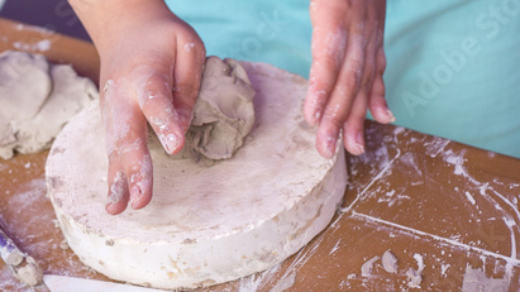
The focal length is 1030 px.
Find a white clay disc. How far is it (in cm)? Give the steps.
Location: (203, 199)
Opposite edges: (61, 226), (344, 168)
Size in pixels = sqrt((344 - 61)^2 + (226 - 168)^2) = 289 px
Real size: about 19.8 cm
Distance = focal length * real size / size in pixels = 1030 * 19.8 / 289 = 70.6 cm
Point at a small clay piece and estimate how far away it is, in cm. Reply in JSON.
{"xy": [8, 106], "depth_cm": 81.1}
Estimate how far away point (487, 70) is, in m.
0.89
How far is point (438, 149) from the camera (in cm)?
78.9
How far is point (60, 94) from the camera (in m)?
0.84
